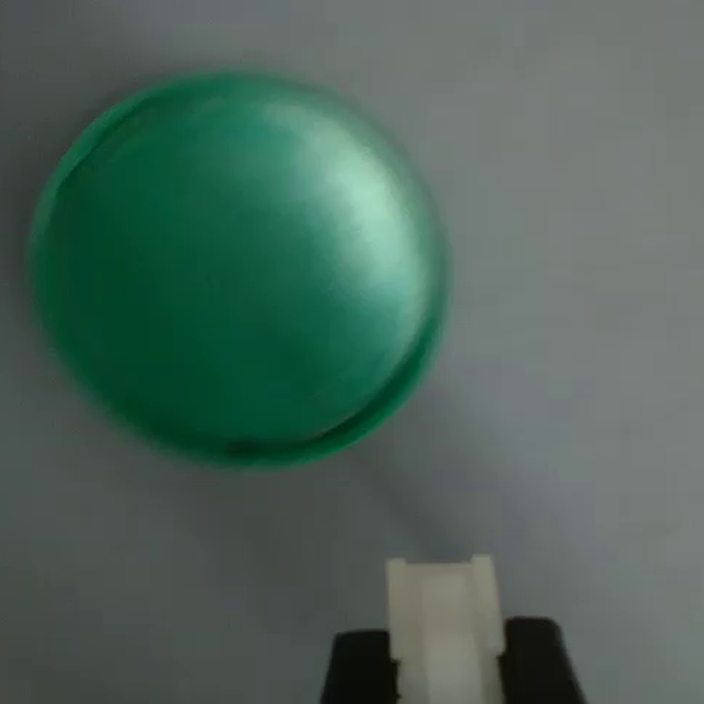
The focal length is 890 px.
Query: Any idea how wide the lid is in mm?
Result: 88 mm
